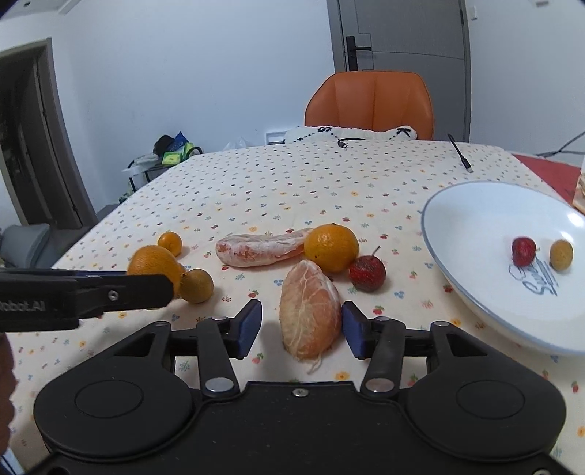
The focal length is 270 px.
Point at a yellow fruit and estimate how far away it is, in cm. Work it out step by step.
Position in the image: (332, 246)
Opposite edges: (312, 230), (351, 263)
Span in the image = sqrt((351 - 312)^2 + (263 - 230)^2) = 51 px
Real span ≈ 3.6 cm
Distance = focal length * real span / span in the image = 270 * 3.6 / 51 = 19.1 cm
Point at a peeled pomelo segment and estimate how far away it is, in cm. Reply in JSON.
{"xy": [309, 297], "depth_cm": 13.8}
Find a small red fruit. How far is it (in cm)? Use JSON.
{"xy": [523, 246], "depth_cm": 16.2}
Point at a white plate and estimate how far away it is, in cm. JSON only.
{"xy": [472, 223], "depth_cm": 21.3}
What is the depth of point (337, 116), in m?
0.944
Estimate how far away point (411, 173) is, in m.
0.352
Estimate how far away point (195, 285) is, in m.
0.184
